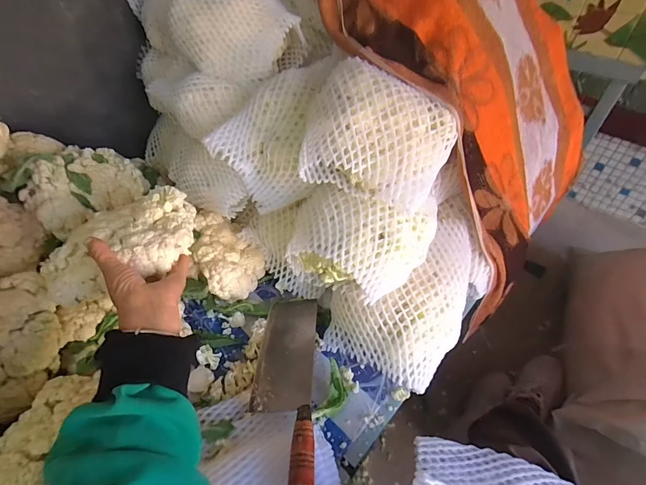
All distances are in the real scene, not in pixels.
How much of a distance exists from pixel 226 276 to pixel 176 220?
11.9 centimetres

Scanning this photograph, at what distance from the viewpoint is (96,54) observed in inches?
27.97

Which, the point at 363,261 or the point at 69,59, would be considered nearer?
the point at 363,261

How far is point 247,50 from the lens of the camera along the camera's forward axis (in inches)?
21.67

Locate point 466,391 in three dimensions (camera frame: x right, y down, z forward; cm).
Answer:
(35.8, 37.4, 87.8)

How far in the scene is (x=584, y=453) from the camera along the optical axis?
0.634 metres

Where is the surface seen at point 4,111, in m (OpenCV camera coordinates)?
(-0.589, -0.243, 0.647)

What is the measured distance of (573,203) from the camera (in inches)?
54.64

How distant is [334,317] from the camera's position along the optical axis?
0.567 meters

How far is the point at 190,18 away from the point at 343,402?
0.638 meters

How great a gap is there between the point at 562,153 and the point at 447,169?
0.391 meters

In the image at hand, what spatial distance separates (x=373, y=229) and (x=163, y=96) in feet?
1.522

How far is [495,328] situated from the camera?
957mm

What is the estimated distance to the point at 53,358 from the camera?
16.23 inches

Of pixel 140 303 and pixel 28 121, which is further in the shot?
pixel 28 121

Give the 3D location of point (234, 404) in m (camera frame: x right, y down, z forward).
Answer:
(-0.122, 0.225, 0.486)

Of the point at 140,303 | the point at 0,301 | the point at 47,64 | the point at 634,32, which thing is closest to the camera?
the point at 140,303

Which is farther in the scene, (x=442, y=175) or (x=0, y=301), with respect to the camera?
(x=442, y=175)

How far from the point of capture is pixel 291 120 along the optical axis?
52.9cm

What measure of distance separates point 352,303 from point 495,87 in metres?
0.406

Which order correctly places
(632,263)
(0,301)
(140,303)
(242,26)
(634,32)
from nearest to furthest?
(140,303), (0,301), (242,26), (632,263), (634,32)

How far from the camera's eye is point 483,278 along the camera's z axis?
23.08 inches

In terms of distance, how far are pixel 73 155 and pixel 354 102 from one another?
1.616 ft
